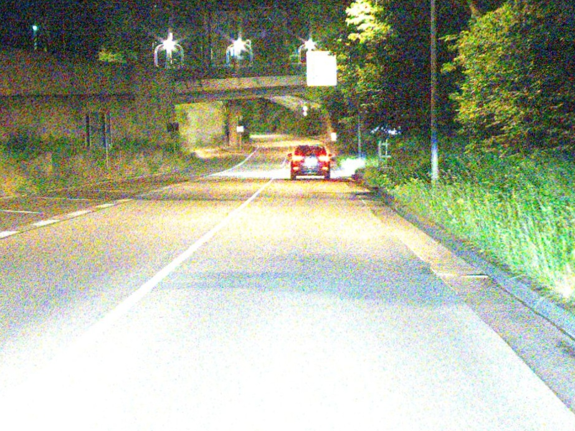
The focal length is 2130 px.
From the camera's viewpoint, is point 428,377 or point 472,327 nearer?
point 428,377

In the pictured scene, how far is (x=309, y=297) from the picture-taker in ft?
71.0

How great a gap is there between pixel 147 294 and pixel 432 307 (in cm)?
312

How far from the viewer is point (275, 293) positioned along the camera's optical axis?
2202 centimetres

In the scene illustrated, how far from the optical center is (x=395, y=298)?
2180cm

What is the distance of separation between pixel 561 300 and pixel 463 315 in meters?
1.03

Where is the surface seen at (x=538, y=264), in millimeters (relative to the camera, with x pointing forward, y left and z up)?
(22378, -2635, -512)

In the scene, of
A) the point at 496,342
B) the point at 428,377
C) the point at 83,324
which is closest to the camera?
the point at 428,377

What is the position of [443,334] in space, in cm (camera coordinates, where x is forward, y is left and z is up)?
(1760, -128, -97)

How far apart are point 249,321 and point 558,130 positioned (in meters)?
17.0

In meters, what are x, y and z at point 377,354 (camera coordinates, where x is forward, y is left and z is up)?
(15.72, -0.67, -1.02)

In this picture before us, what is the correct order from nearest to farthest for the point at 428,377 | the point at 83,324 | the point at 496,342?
the point at 428,377, the point at 496,342, the point at 83,324

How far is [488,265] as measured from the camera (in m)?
27.1

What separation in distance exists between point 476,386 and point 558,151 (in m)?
20.3

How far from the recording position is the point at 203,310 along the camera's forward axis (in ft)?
65.1

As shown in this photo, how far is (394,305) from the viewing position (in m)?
20.8

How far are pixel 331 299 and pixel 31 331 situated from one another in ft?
14.6

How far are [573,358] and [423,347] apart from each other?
1375 millimetres

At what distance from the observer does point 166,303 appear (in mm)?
20761

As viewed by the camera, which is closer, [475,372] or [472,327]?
[475,372]

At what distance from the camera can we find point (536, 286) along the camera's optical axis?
21295mm

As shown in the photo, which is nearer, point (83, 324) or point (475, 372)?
point (475, 372)

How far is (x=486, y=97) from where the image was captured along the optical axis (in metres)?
44.9
